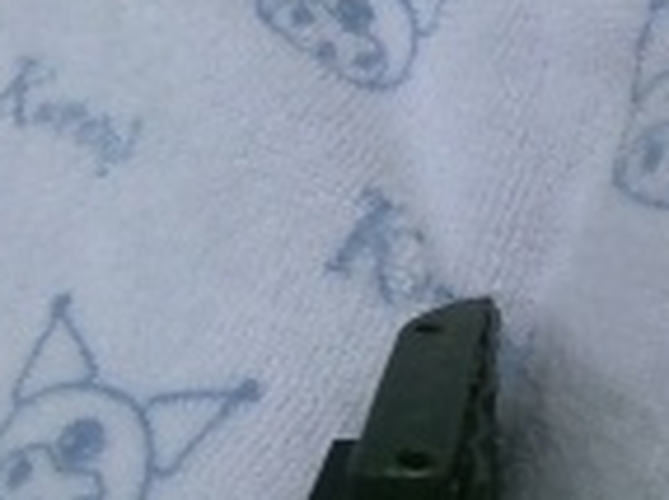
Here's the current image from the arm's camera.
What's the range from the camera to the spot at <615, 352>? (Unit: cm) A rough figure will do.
~8 centimetres
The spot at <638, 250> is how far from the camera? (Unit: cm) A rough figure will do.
~8 centimetres
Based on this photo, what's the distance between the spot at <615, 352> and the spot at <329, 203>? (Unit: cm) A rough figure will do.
~4 centimetres
